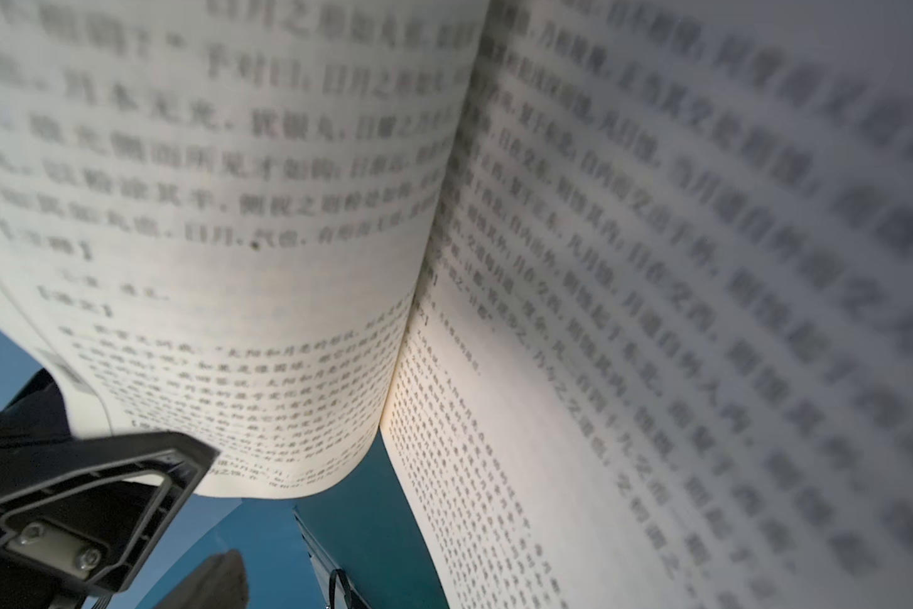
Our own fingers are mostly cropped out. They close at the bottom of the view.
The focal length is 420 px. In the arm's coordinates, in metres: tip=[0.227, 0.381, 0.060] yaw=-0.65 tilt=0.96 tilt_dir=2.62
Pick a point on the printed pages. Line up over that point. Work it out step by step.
Printed pages: pixel (657, 309)
Going straight down, the gripper lands at: (521, 509)
Error right in the picture ≈ 0.018 m
Error up in the picture ≈ 0.064 m
Picture right, in the arm's axes = (cos(yaw), sin(yaw)) = (cos(-0.65), sin(-0.65)) = (0.796, -0.605)
Picture up, in the arm's axes = (-sin(yaw), cos(yaw)) = (0.605, 0.796)
Move = error right × picture right + error up × picture up = 0.018 × (0.796, -0.605) + 0.064 × (0.605, 0.796) = (0.053, 0.040) m
Goal = tip + move = (0.227, 0.381) + (0.053, 0.040) = (0.280, 0.421) m
Length of the move = √(0.053² + 0.040²) = 0.066 m
Lined up to begin with (within 0.02 m)? 0.066 ≥ 0.02, so no
